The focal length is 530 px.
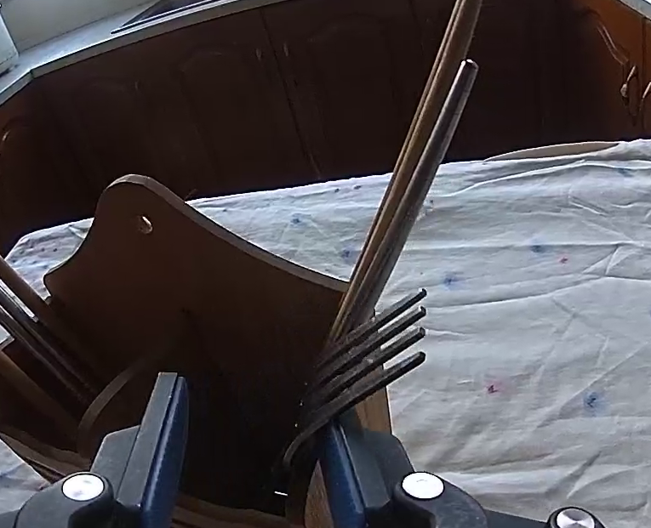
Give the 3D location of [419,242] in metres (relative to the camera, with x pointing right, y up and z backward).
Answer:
(0.071, 0.016, -0.393)

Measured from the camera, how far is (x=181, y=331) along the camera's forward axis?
0.18 metres

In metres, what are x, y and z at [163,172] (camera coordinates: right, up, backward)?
(-0.480, 0.276, -1.502)

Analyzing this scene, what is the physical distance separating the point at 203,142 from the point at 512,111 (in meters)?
0.85

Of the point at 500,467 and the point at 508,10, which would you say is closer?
the point at 500,467

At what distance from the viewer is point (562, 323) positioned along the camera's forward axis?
0.31 m

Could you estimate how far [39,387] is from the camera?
0.609 feet

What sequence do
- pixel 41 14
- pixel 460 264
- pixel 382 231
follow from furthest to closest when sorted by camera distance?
pixel 41 14 > pixel 460 264 > pixel 382 231

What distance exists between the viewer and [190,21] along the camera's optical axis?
3.911 feet

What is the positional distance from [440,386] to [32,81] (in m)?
1.50

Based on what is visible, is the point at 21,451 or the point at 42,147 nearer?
the point at 21,451

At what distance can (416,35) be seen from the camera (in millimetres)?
1165

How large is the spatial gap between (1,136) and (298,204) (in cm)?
115.0

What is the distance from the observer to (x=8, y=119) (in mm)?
1211

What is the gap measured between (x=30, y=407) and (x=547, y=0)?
1.28 m

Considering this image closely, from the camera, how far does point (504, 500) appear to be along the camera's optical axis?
9.16 inches

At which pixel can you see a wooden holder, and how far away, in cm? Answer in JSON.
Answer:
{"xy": [233, 315], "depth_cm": 17.4}

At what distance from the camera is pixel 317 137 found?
1381 mm
